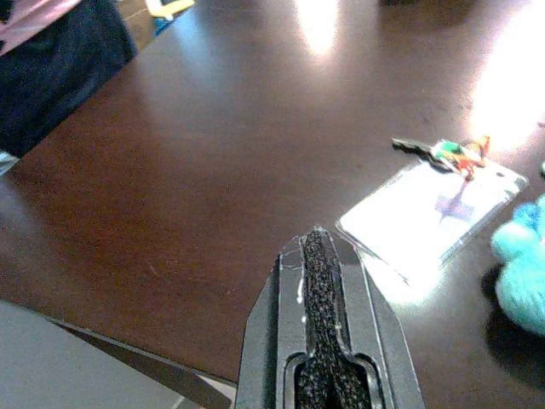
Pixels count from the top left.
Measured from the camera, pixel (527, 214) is 0.188 meters away.
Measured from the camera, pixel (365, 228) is 0.213 meters away.
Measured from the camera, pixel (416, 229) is 0.208 meters away.
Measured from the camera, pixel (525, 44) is 0.319 meters away.
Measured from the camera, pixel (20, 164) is 0.349 meters away.
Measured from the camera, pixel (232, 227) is 0.233 meters away.
